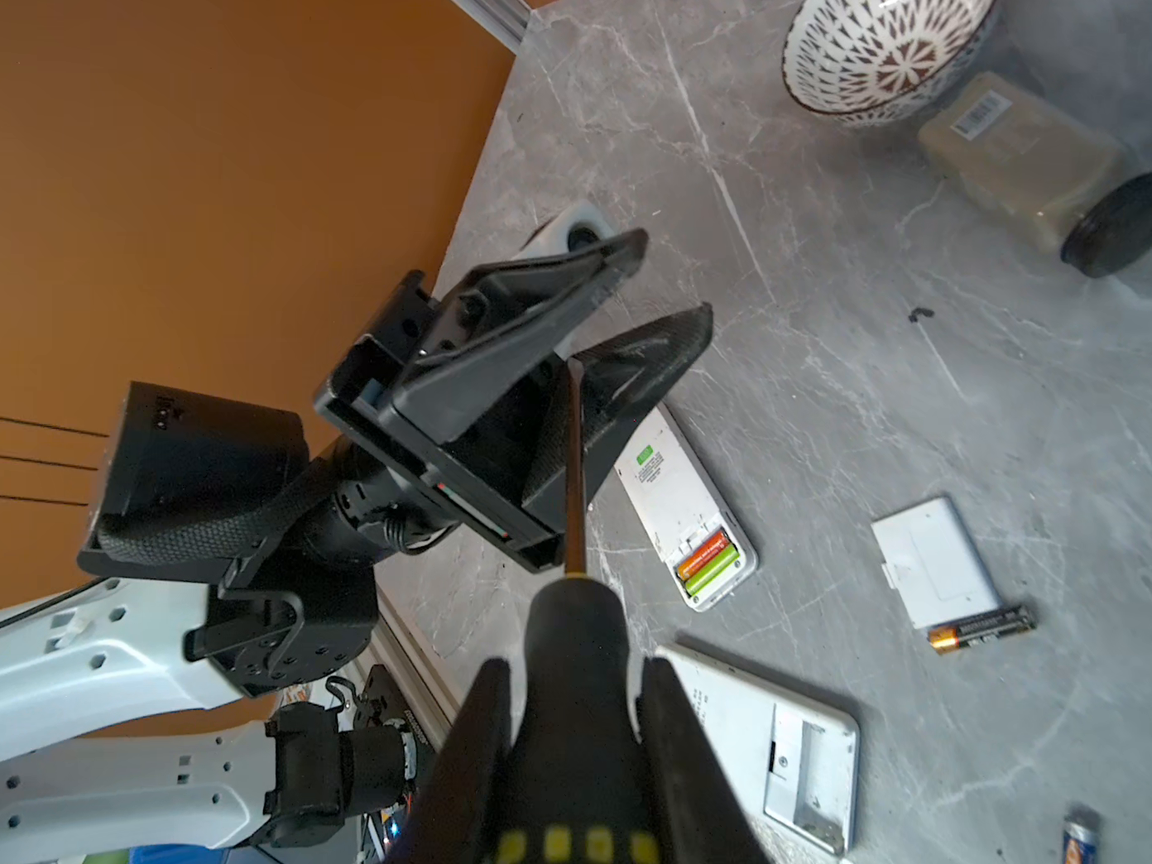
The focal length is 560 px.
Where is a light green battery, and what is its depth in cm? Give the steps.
Location: (722, 561)
Edges: (686, 592), (738, 549)
Apparent span = √((738 - 686)² + (592 - 549)²) = 67 px
Actual span ≈ 4.3 cm
Distance from the camera = focal length × actual span / apparent span = 560 × 4.3 / 67 = 35.9 cm
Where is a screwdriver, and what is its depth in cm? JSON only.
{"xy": [573, 820], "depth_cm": 6.3}
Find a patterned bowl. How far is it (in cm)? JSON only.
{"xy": [888, 30], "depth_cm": 35.2}
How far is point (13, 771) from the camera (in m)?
0.32
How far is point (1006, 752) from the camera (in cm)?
24.3
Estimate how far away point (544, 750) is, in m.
0.07
